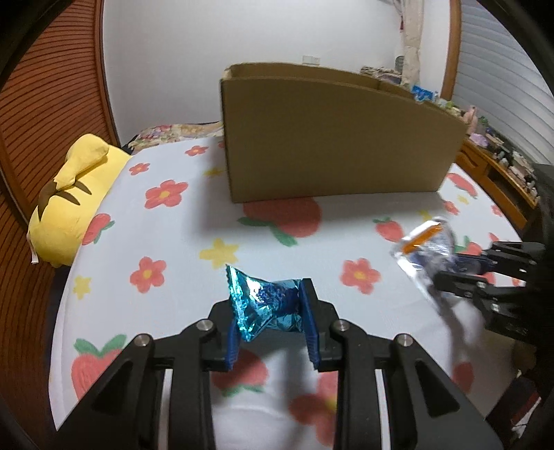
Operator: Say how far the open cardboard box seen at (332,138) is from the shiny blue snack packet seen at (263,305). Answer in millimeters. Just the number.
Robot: 147
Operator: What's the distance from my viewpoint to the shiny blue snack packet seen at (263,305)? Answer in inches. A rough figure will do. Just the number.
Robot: 4
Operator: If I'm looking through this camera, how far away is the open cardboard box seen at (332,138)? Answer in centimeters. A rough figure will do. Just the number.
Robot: 17
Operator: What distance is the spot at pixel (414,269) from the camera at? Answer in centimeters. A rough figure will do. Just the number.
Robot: 16
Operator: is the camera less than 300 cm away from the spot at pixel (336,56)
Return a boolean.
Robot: True
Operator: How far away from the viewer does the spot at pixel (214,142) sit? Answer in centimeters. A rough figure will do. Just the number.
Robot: 31
